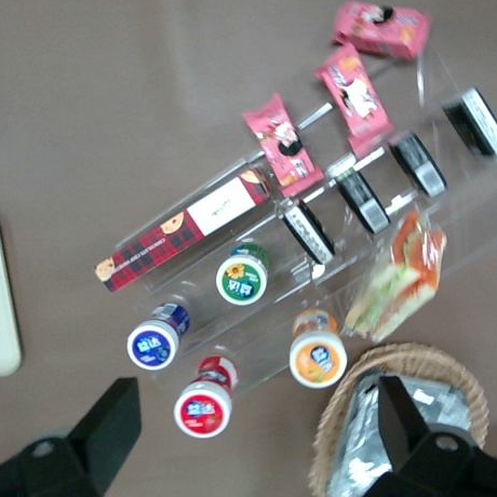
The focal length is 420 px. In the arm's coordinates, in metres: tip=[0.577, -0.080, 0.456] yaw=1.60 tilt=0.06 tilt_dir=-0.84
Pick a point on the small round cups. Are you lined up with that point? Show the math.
Small round cups: pixel (241, 277)
Where the gripper would land: (295, 237)
Offset right in the image ≈ -0.058 m
Offset up in the image ≈ -0.038 m
Image right, in the arm's axes = (cos(yaw), sin(yaw)) = (cos(1.60), sin(1.60)) = (-0.029, 1.000)
Image up, in the arm's axes = (-sin(yaw), cos(yaw)) = (-1.000, -0.029)
Move = offset right * image right + offset up * image up = -0.058 * (-0.029, 1.000) + (-0.038) * (-1.000, -0.029) = (0.040, -0.057) m
Target = tip + move = (0.577, -0.080) + (0.040, -0.057) = (0.617, -0.137) m
Distance to move = sqrt(0.040^2 + (-0.057)^2) = 0.070 m
Lined up (within 0.02 m)? 0.070 >= 0.02, so no
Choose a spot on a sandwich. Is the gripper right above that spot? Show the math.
Sandwich: pixel (400, 279)
Where the gripper would land: (295, 237)
Offset right in the image ≈ 0.096 m
Offset up in the image ≈ -0.022 m
Image right, in the arm's axes = (cos(yaw), sin(yaw)) = (cos(1.60), sin(1.60)) = (-0.029, 1.000)
Image up, in the arm's axes = (-sin(yaw), cos(yaw)) = (-1.000, -0.029)
Move = offset right * image right + offset up * image up = 0.096 * (-0.029, 1.000) + (-0.022) * (-1.000, -0.029) = (0.019, 0.097) m
Target = tip + move = (0.577, -0.080) + (0.019, 0.097) = (0.596, 0.017) m
Distance to move = sqrt(0.019^2 + 0.097^2) = 0.099 m
Lined up (within 0.02 m)? 0.099 >= 0.02, so no
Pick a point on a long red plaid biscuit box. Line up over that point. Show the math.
Long red plaid biscuit box: pixel (188, 230)
Where the gripper would land: (295, 237)
Offset right in the image ≈ -0.130 m
Offset up in the image ≈ 0.005 m
Image right, in the arm's axes = (cos(yaw), sin(yaw)) = (cos(1.60), sin(1.60)) = (-0.029, 1.000)
Image up, in the arm's axes = (-sin(yaw), cos(yaw)) = (-1.000, -0.029)
Move = offset right * image right + offset up * image up = -0.130 * (-0.029, 1.000) + 0.005 * (-1.000, -0.029) = (-0.001, -0.130) m
Target = tip + move = (0.577, -0.080) + (-0.001, -0.130) = (0.576, -0.210) m
Distance to move = sqrt((-0.001)^2 + (-0.130)^2) = 0.130 m
Already lined up (within 0.02 m)? 0.130 >= 0.02, so no
